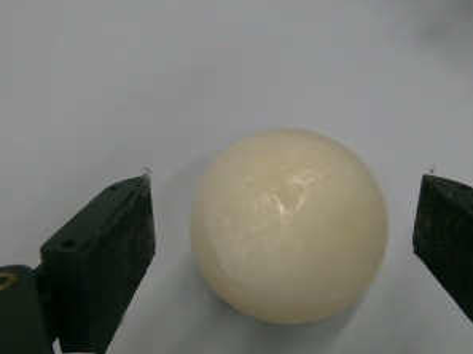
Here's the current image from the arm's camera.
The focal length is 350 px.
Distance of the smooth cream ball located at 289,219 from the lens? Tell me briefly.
The camera is separated from the smooth cream ball located at 289,219 by 11 centimeters.
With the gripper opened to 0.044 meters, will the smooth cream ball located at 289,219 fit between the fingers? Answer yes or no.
no
